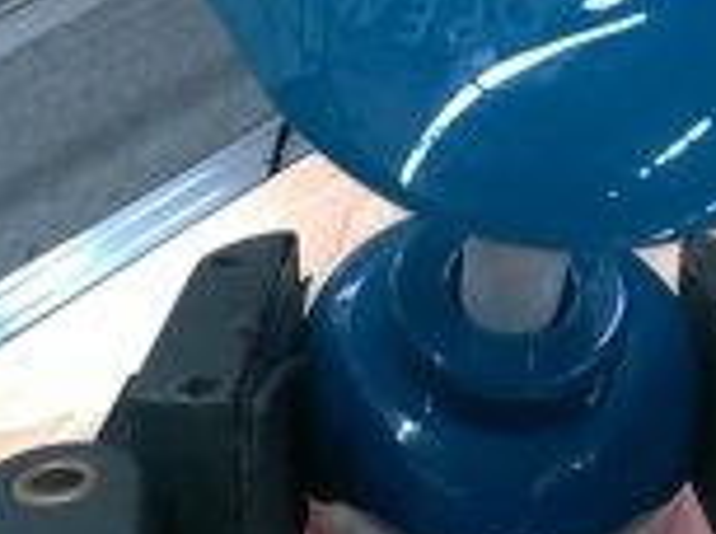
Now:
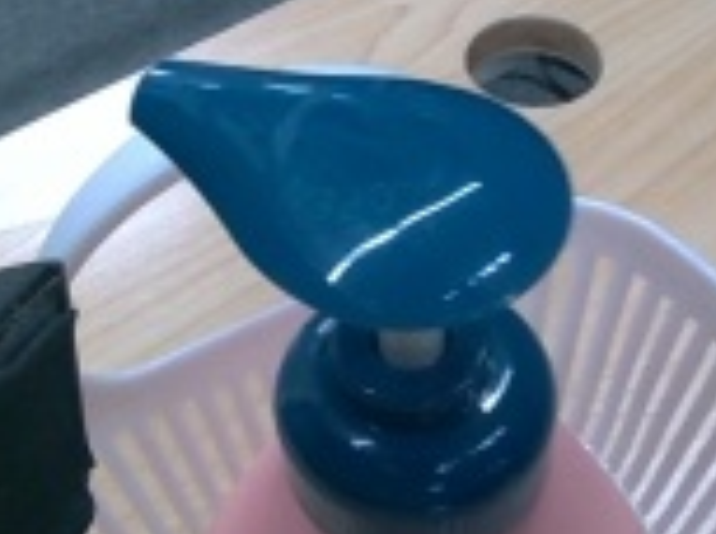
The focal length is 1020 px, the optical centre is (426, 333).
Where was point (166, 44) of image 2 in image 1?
[153, 134]
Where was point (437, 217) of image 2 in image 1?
moved
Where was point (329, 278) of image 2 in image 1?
moved
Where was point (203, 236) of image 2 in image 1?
hidden
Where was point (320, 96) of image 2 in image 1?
moved
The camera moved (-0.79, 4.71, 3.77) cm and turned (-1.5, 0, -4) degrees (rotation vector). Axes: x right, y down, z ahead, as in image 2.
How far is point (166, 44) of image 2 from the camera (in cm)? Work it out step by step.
In image 1: (153, 134)
Lens distortion: small
With the camera's turn undone = (153, 134) rotated by (1.5, 0, 4) degrees = (167, 87)
Disparity in y = 87 - 44 = 43 px
Pixels from centre = 87 - 333 = -246 px
Depth = (focal length * move down - pixels from centre * move ahead) / disparity = (1020 * 4.71 - (-246) * 3.77) / 43 = (4804.2 - (-927.42)) / 43 = 5731.62 / 43 = 133.3 cm
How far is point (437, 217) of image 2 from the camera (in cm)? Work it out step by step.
In image 1: it moved, so can't triangulate
Depth by eye ~ 9.7 cm
